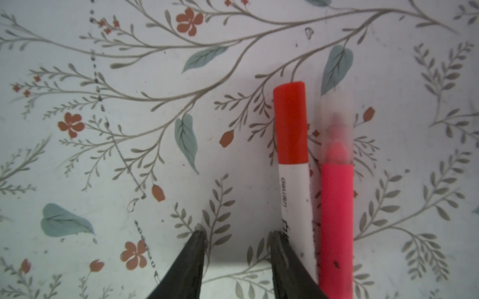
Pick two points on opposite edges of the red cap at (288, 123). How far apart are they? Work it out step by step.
Real size ≈ 1.5 cm
Edges: (275, 124), (306, 122)
Apparent size = √((306 − 275)² + (124 − 122)²) = 31 px
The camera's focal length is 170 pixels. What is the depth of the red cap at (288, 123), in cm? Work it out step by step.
Depth = focal length × real size ÷ apparent size = 170 × 1.5 ÷ 31 = 8.2 cm
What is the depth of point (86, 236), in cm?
9.9
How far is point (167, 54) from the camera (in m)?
0.099
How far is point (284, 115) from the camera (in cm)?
8.4
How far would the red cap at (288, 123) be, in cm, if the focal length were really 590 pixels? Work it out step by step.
Depth = focal length × real size ÷ apparent size = 590 × 1.5 ÷ 31 = 28.5 cm
